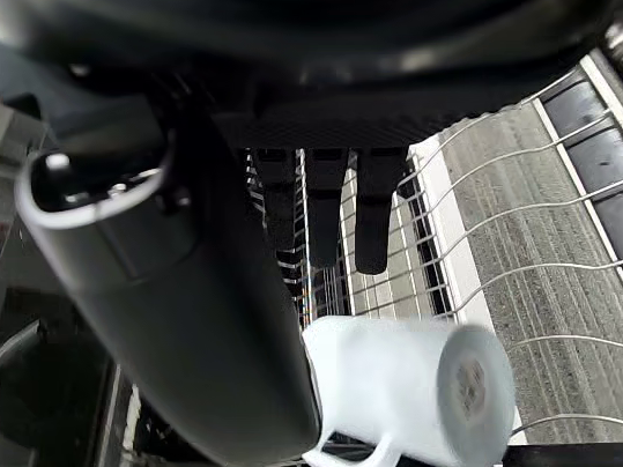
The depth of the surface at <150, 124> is 1.8 in.
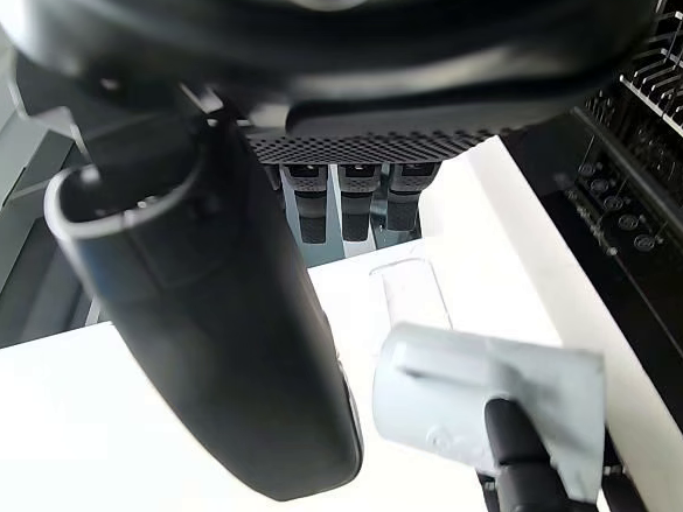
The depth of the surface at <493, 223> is 13.9 in.
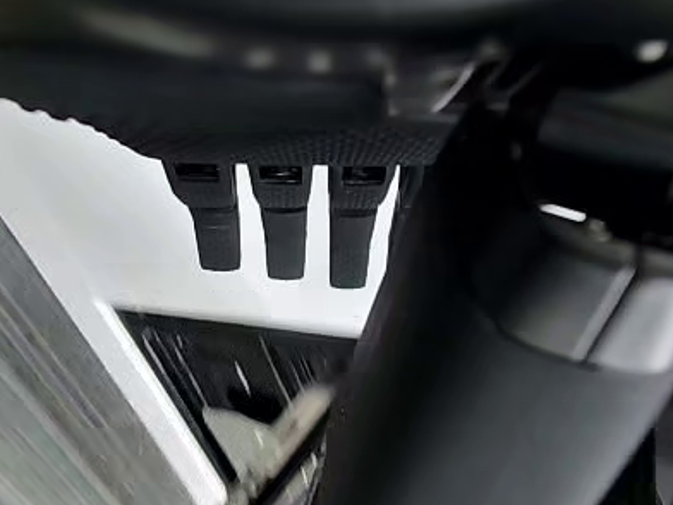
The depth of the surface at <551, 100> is 1.9 in.
